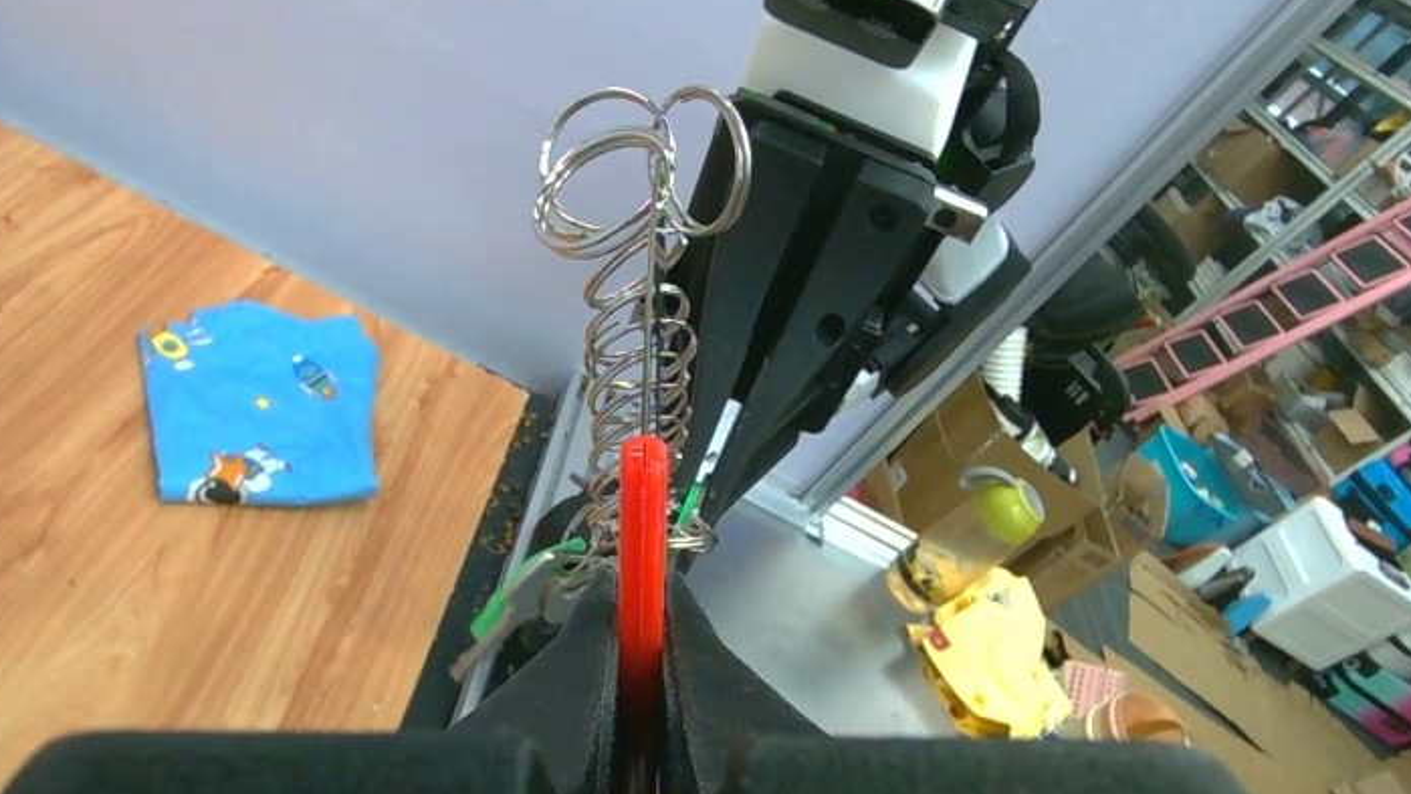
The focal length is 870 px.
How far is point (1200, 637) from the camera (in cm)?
279.1
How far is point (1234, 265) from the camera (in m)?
3.950
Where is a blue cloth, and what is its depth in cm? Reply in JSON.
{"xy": [259, 376], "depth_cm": 67.4}
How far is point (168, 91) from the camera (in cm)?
75.4
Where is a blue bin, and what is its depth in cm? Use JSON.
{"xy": [1206, 498], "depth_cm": 296.6}
